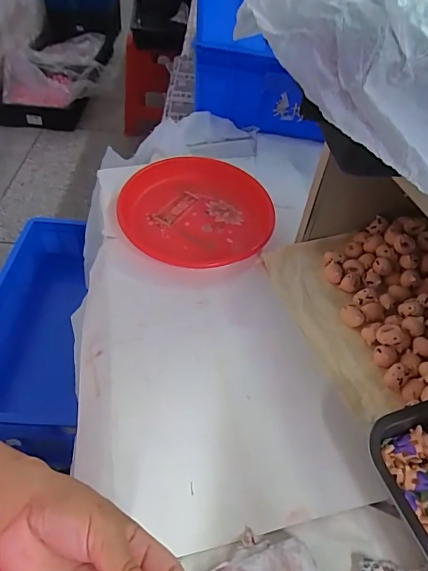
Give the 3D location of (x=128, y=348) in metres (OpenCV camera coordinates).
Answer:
(-0.105, 0.078, 0.493)

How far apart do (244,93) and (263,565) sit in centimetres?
77.6

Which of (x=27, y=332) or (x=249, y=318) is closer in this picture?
(x=249, y=318)

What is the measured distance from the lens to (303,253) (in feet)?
1.929

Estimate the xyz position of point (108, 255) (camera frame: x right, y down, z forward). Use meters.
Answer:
(-0.158, -0.044, 0.598)

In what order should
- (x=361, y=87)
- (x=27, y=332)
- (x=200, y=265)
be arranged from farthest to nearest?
1. (x=27, y=332)
2. (x=200, y=265)
3. (x=361, y=87)

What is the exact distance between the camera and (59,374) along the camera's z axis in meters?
1.019

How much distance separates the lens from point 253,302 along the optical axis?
0.544 meters

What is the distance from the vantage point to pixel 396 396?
1.492 ft

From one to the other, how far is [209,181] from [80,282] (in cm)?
70.5

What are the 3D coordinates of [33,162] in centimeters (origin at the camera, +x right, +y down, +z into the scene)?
(-92.2, -62.6, 205.3)

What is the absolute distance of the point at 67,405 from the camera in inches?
37.85

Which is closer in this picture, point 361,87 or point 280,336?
point 361,87

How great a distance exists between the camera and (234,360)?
488 millimetres

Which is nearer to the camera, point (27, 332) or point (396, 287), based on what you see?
point (396, 287)

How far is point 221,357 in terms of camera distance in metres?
0.489

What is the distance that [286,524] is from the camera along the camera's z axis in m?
0.373

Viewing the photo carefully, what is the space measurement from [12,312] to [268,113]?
825 mm

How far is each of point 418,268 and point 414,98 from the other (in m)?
0.399

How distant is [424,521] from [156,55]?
7.435ft

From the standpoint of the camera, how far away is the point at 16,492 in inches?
10.55

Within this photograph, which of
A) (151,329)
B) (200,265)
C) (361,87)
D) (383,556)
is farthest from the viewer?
(200,265)

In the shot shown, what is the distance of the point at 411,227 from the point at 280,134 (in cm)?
36.8
